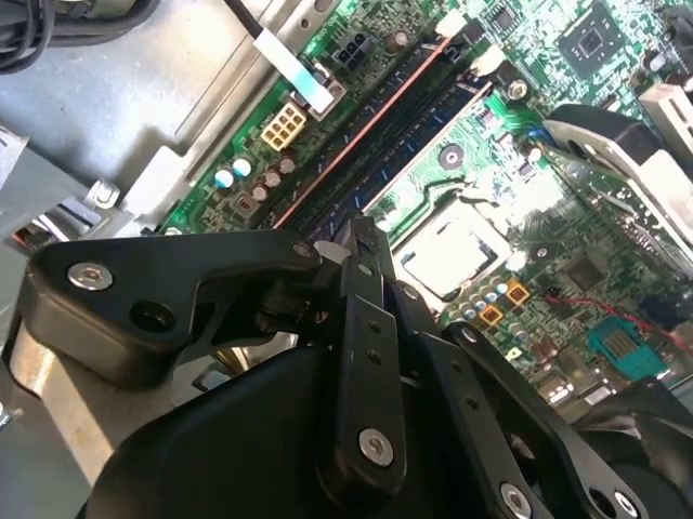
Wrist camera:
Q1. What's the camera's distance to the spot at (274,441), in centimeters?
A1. 6.4 centimeters

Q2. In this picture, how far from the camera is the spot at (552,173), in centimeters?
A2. 20.6 centimeters

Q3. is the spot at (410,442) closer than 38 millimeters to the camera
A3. No

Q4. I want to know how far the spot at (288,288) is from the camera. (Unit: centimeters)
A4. 10.6 centimeters

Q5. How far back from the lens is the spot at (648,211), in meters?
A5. 0.141 meters

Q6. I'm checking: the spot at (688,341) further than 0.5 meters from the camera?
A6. No

